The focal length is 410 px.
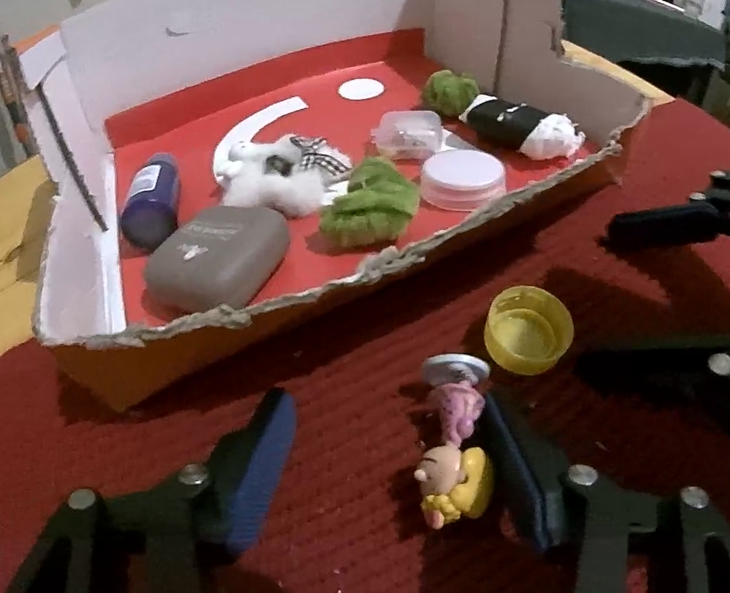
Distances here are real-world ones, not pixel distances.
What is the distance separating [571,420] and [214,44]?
0.289 metres

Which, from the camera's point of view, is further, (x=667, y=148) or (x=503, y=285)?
(x=667, y=148)

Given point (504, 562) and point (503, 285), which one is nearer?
point (504, 562)

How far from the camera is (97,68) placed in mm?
186

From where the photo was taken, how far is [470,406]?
10.4cm

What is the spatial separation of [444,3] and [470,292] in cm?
24.9

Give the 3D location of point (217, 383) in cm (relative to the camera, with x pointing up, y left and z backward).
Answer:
(-3.0, 5.1, -13.1)

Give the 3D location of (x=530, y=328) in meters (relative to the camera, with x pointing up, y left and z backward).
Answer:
(-0.011, -0.058, -0.134)

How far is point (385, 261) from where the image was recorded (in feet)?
0.349

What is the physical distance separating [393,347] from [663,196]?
19.0 centimetres

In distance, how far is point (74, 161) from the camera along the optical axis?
0.511 ft

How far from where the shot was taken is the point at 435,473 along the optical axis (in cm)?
9.3

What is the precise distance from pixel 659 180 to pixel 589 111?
6.4 cm

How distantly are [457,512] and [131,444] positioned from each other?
107 mm

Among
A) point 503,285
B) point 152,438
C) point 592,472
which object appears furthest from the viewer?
point 503,285

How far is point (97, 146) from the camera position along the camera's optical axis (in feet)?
0.705

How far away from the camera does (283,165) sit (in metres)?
0.184

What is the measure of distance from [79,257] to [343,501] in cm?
13.6

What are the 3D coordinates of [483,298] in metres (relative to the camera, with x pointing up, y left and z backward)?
(-0.001, -0.044, -0.148)

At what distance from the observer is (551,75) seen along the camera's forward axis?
20.7cm

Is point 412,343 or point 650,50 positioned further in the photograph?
point 650,50

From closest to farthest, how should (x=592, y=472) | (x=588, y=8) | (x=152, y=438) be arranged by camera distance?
(x=592, y=472), (x=152, y=438), (x=588, y=8)

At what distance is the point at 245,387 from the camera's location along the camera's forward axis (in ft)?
0.427
